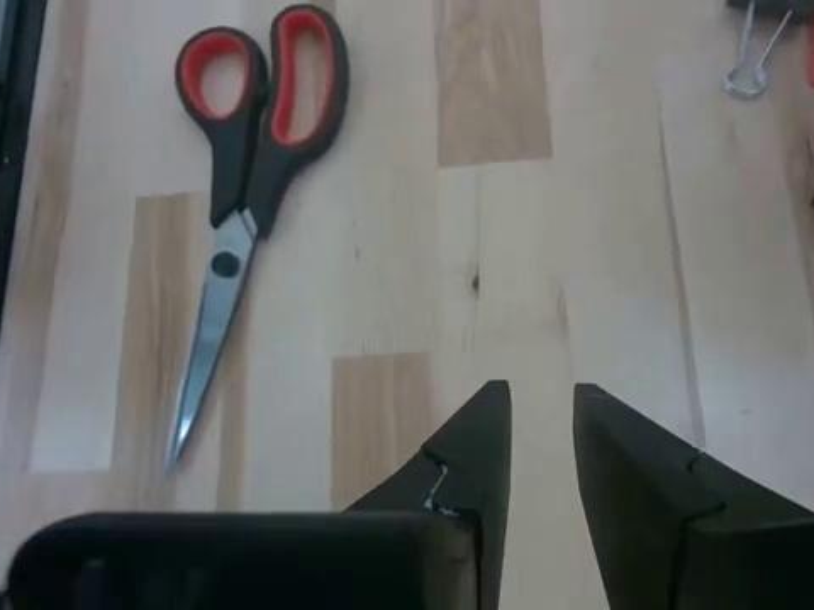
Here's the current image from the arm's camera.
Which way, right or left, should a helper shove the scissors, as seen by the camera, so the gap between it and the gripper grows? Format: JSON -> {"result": "left"}
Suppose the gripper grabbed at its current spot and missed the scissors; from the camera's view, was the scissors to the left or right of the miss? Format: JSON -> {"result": "left"}
